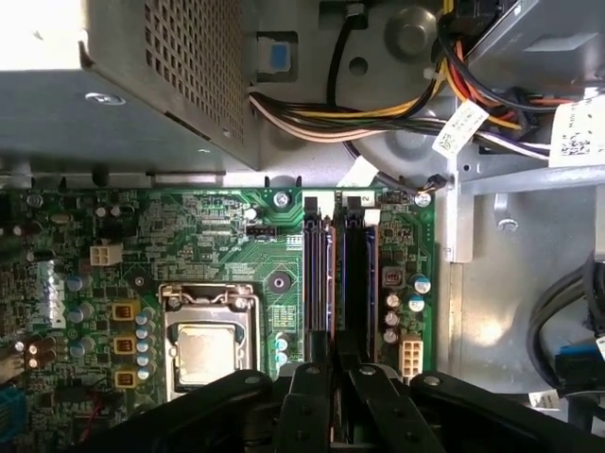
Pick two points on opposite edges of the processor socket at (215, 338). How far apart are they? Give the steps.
Physical span: about 4.9 cm
Opposite edges: (164, 342), (257, 335)
Span in pixels = sqrt((257 - 164)^2 + (342 - 335)^2) = 93 px
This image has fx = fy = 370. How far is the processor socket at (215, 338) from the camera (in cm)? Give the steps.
Distance = focal length * physical span / span in pixels = 370 * 4.9 / 93 = 19.5 cm
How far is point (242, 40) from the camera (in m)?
0.161
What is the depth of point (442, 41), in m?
0.138
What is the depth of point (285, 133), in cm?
19.9
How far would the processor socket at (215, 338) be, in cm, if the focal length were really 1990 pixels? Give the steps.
Distance = focal length * physical span / span in pixels = 1990 * 4.9 / 93 = 104.8 cm
